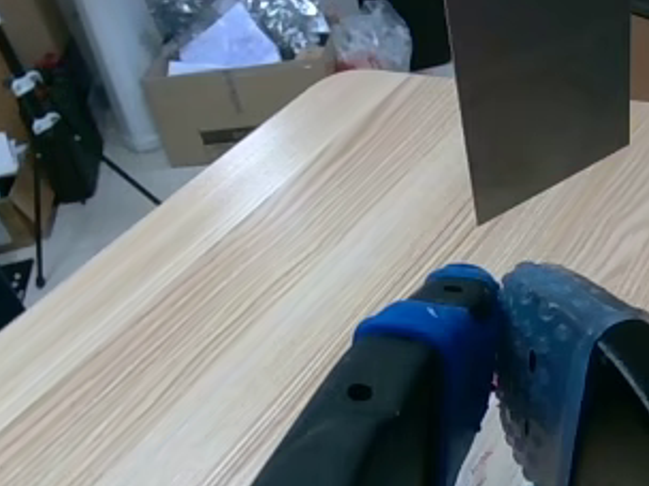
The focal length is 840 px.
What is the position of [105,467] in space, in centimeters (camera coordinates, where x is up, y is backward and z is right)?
(-10.9, -41.1, -10.5)

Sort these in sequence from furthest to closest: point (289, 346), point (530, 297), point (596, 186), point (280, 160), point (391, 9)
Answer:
point (391, 9) → point (280, 160) → point (596, 186) → point (289, 346) → point (530, 297)

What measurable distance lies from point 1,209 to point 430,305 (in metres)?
2.08

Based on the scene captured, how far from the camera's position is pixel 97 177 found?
7.504 ft

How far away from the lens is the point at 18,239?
6.835 ft

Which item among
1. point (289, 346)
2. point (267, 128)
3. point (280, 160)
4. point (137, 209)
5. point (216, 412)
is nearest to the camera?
point (216, 412)

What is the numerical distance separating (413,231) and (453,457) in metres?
0.41

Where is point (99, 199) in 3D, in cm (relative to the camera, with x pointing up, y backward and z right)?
(10.7, -223.8, -56.9)

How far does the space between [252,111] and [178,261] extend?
1.69 meters

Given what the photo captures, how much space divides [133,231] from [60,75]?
1839mm

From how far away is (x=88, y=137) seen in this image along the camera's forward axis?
225.6 centimetres

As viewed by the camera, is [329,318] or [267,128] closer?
[329,318]

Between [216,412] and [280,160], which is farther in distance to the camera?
[280,160]

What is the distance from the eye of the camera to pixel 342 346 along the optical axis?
44.2 cm

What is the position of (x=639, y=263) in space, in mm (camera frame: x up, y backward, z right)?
(-11, -441, 171)

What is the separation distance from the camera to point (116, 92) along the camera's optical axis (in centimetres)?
242.7

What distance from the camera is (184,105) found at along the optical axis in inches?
87.68

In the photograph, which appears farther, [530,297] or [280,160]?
[280,160]

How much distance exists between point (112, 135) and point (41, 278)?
27.29 inches

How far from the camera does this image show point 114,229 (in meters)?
2.11

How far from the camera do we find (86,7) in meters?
2.36

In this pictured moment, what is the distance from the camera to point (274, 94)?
7.107 feet

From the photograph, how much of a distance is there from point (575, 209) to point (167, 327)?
24.8 cm
